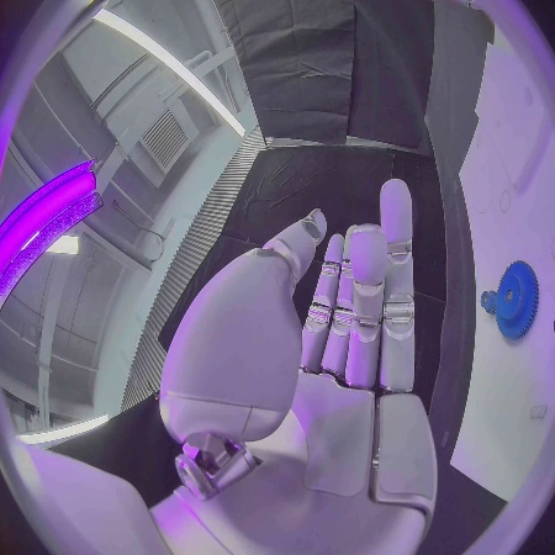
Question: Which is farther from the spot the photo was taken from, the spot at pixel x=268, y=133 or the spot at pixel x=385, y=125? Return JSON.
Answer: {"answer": "spot at pixel x=268, y=133"}

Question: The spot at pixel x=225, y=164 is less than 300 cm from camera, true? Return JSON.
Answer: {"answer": true}

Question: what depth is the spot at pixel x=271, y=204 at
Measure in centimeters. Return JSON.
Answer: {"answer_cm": 90.1}

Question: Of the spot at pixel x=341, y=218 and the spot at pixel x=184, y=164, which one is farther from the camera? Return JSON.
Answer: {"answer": "spot at pixel x=184, y=164"}

